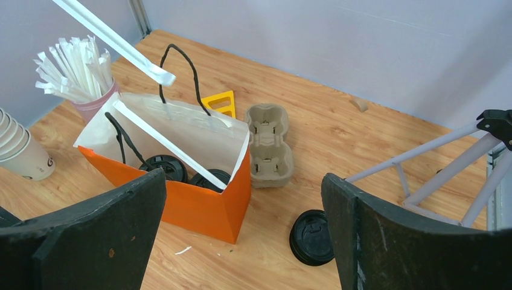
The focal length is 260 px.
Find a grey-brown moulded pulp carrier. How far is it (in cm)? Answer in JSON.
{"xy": [265, 115], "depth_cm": 65.3}
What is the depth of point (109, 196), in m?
0.100
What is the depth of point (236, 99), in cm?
76.0
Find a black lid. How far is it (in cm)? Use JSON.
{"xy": [310, 238], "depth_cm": 47.1}
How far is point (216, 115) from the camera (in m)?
0.379
